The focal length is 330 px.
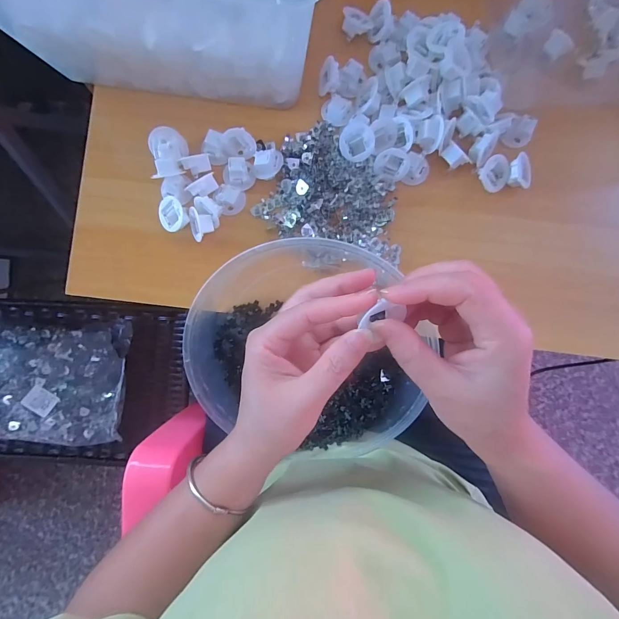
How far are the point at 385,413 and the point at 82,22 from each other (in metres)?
0.447

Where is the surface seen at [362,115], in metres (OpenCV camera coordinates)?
(0.053, -0.195, 0.339)

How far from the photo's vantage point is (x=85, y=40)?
29.4 cm

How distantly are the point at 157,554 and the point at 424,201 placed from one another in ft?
1.233

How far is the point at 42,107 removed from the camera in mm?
945

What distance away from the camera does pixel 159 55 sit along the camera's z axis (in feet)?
0.945

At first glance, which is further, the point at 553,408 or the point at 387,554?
the point at 553,408

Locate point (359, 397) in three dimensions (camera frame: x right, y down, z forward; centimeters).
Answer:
(5.1, 9.1, 34.5)

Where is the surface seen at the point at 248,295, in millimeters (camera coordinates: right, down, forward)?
(-60, -13, 323)

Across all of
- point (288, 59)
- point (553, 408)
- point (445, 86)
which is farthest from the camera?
point (553, 408)

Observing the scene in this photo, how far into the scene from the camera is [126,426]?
0.472m

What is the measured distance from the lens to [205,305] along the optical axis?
317 millimetres

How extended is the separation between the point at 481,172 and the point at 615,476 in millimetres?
965

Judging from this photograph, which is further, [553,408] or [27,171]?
[553,408]

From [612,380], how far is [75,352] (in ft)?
3.814

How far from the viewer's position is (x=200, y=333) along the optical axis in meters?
0.313

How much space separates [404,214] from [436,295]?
19.2cm

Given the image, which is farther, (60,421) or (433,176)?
(60,421)

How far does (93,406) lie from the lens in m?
0.465

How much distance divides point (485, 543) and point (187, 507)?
0.615 ft

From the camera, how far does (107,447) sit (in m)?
0.500

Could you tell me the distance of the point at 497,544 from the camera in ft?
0.605

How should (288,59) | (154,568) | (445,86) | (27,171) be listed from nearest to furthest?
1. (154,568)
2. (288,59)
3. (445,86)
4. (27,171)
